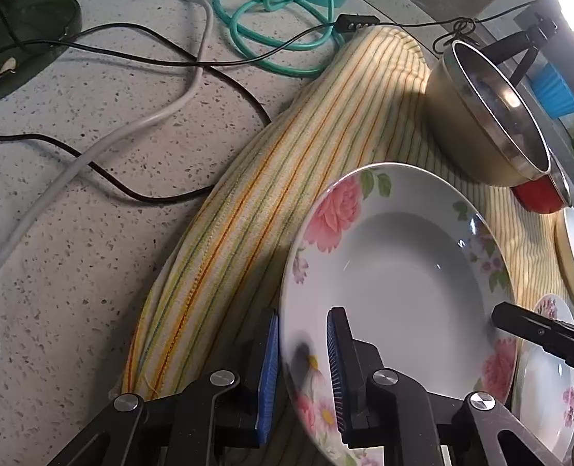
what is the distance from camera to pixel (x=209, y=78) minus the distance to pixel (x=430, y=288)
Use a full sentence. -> The depth of pixel (x=209, y=78) minus the depth of pixel (x=430, y=288) comes out to 3.1 centimeters.
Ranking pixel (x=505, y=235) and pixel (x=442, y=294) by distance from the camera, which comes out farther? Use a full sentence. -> As for pixel (x=505, y=235) and pixel (x=442, y=294), the farther away is pixel (x=505, y=235).
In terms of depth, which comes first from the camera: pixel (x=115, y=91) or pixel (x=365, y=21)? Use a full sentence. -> Between pixel (x=365, y=21) and pixel (x=115, y=91), the nearer to the camera turns out to be pixel (x=115, y=91).
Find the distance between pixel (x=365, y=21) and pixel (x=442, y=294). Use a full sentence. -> The vector from pixel (x=365, y=21) to pixel (x=442, y=294) has a length of 30.2 centimeters.
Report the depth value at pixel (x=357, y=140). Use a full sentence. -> Looking through the camera, pixel (x=357, y=140) is about 20.7 centimeters away.
